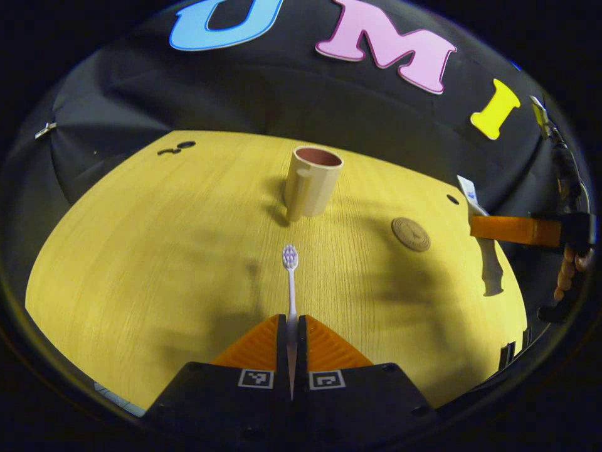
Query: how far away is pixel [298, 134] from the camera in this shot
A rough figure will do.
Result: about 21 inches
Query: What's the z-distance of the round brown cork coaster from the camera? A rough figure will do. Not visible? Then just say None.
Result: about 13 inches
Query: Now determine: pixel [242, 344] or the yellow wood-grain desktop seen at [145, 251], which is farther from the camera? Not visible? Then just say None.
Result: the yellow wood-grain desktop seen at [145, 251]
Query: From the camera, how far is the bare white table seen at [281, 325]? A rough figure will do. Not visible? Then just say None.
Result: None
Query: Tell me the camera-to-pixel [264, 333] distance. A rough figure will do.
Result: about 4 inches
